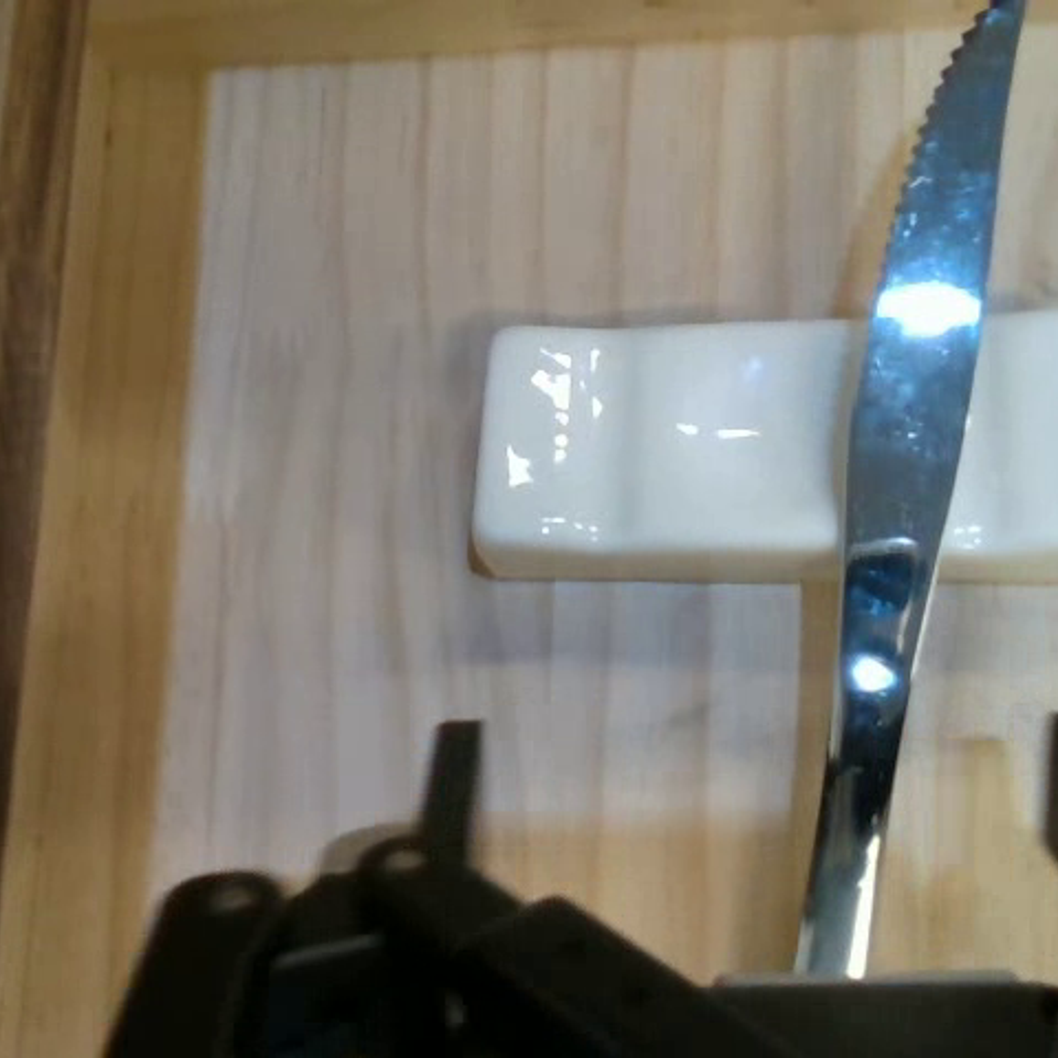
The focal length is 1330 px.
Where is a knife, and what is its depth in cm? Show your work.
Position in the image: (907, 419)
Edges: (847, 475), (951, 493)
Span in the image = sqrt((951 - 847)**2 + (493 - 475)**2) = 106 px
True span ~ 1.6 cm
Depth = focal length * true span / span in the image = 1330 * 1.6 / 106 = 20.1 cm
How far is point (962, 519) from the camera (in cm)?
21.4
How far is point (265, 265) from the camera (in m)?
0.27
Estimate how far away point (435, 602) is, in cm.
24.7
